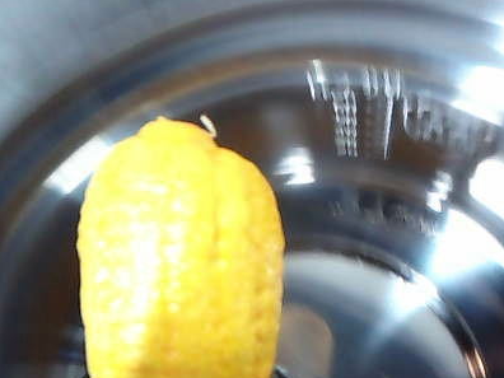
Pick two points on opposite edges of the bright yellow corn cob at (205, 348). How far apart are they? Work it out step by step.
Actual span ~ 3.6 cm
Edges: (87, 348), (274, 348)
Span in the image = 274 - 87 = 187 px
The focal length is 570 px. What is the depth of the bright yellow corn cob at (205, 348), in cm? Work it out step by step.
Distance = focal length * actual span / span in the image = 570 * 3.6 / 187 = 11.0 cm
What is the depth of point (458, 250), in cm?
23.2
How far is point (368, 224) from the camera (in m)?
0.246
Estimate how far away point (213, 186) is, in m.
0.105
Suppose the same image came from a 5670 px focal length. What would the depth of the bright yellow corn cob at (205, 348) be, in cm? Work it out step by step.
Distance = focal length * actual span / span in the image = 5670 * 3.6 / 187 = 109.2 cm
